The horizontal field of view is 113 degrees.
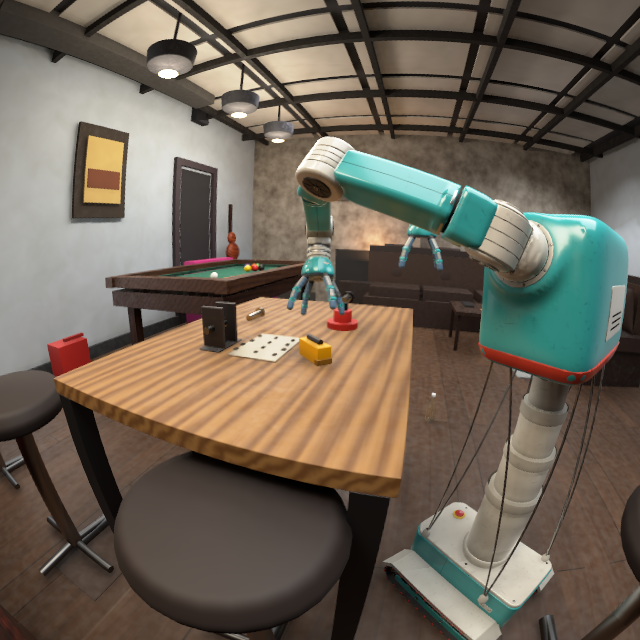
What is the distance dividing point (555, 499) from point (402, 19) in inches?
137.86

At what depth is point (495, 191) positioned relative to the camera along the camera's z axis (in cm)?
473.2

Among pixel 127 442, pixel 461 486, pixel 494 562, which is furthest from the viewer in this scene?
pixel 127 442

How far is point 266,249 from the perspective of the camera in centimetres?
614.2

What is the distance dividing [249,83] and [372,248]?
119.56 inches

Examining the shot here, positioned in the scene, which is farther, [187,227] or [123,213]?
[187,227]

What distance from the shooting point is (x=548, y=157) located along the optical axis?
4.264 metres

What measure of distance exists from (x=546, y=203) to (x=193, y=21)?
5733mm

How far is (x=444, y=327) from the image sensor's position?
4.299 m

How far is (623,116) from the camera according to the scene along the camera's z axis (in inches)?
85.99

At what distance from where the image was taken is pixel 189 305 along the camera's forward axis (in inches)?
85.80

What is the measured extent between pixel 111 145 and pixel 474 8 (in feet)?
11.947

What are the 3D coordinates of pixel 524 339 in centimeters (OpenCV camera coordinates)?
(35.9, 3.4, 49.4)

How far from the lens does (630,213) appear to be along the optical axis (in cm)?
301.9

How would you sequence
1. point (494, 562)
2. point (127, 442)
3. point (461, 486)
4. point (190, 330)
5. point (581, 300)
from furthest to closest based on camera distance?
point (127, 442)
point (461, 486)
point (190, 330)
point (494, 562)
point (581, 300)

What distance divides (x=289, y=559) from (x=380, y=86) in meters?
4.138

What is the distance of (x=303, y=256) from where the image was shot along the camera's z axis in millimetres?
5968

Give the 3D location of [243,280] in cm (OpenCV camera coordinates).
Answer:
(-53.5, -27.6, 222.5)

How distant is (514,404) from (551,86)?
3393 millimetres

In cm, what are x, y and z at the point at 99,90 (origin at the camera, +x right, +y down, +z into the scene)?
(-233.6, -243.2, 227.8)

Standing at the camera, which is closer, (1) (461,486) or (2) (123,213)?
(1) (461,486)

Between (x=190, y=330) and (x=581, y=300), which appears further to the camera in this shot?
(x=190, y=330)

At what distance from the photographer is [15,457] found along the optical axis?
3.757ft
